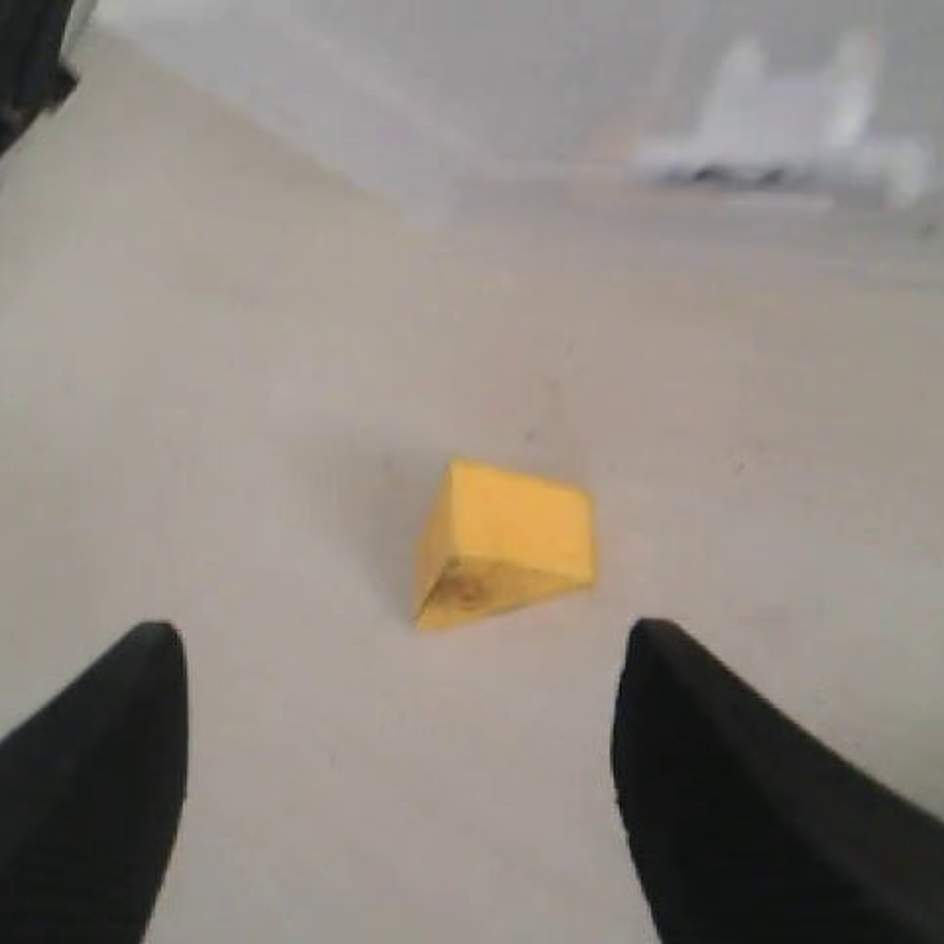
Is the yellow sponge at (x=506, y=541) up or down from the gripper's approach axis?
down
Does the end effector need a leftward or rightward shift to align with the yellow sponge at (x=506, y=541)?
right
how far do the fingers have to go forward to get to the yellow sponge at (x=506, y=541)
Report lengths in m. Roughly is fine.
~0.14 metres
